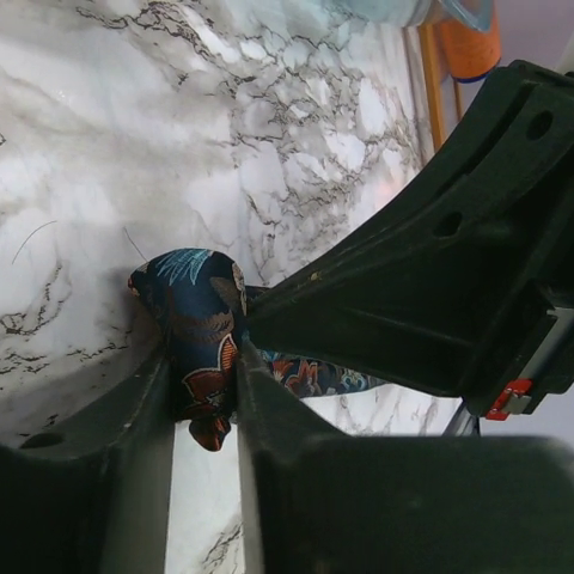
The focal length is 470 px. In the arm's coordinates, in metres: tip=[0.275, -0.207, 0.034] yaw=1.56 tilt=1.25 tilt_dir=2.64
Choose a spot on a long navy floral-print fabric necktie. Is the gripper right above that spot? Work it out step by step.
Long navy floral-print fabric necktie: at (194, 292)
Going straight down, the gripper lands at: (154, 351)
Gap right in the image ≈ -0.024 m (measured parallel to the ground, though from here the point appears right of the landing spot)
Gap up in the image ≈ 0.016 m
Image right, in the arm's axes = (cos(yaw), sin(yaw)) = (cos(1.56), sin(1.56)) = (0.011, 1.000)
Image up, in the arm's axes = (-sin(yaw), cos(yaw)) = (-1.000, 0.011)
Move = gap right * image right + gap up * image up = -0.024 * (0.011, 1.000) + 0.016 * (-1.000, 0.011) = (-0.016, -0.024) m
Target = tip + move = (0.275, -0.207) + (-0.016, -0.024) = (0.259, -0.231) m
Length of the move = sqrt((-0.016)^2 + (-0.024)^2) = 0.029 m
Lined up (within 0.02 m)? 0.029 >= 0.02, so no
